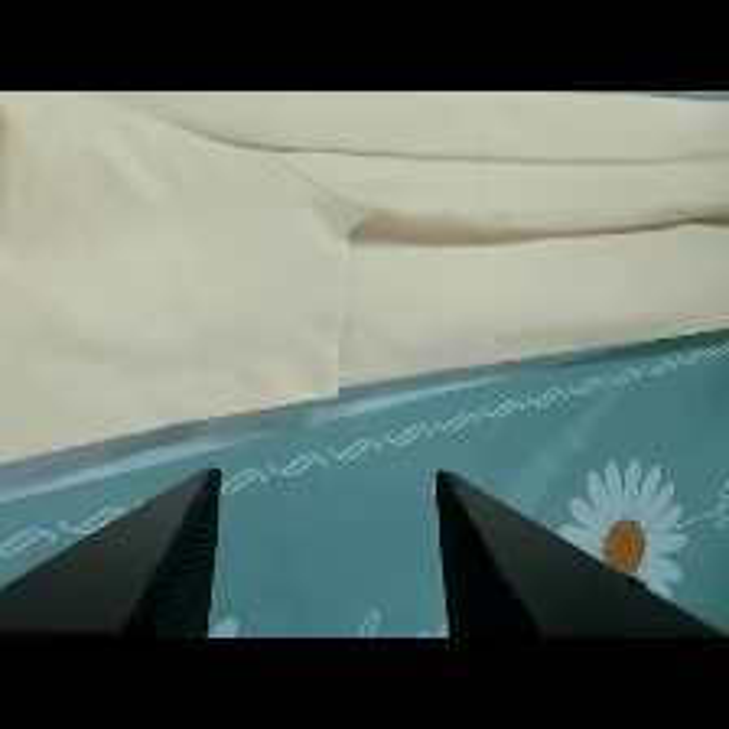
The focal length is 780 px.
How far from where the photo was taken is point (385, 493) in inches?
16.94

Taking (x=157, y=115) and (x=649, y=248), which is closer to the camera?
(x=157, y=115)

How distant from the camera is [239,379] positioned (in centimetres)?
38.9

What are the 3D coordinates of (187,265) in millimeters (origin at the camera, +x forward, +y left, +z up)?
(376, 73, 54)

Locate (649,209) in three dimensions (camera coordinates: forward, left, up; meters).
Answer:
(0.523, -0.207, 0.112)

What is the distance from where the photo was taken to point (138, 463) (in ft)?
1.200

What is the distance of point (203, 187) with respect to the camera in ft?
1.247

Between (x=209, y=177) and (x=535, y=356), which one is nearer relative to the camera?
(x=209, y=177)

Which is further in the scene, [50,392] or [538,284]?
[538,284]

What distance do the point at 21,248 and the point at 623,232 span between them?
0.371 m

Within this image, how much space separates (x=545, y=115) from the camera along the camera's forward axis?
1.575ft

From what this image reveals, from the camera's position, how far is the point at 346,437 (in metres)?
0.418

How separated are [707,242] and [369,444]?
30.3cm

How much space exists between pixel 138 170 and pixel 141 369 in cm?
9.3

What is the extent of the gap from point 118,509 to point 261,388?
90 mm

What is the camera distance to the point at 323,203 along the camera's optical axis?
41.1 centimetres

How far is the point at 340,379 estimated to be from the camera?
0.416 meters

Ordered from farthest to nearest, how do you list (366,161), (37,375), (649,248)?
(649,248) > (366,161) > (37,375)

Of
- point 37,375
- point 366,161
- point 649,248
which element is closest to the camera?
point 37,375

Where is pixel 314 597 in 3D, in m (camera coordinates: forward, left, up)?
(0.409, 0.013, -0.115)

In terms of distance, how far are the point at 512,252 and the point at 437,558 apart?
0.186 m

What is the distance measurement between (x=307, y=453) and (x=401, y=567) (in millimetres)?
88

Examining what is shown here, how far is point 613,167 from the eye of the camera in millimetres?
507
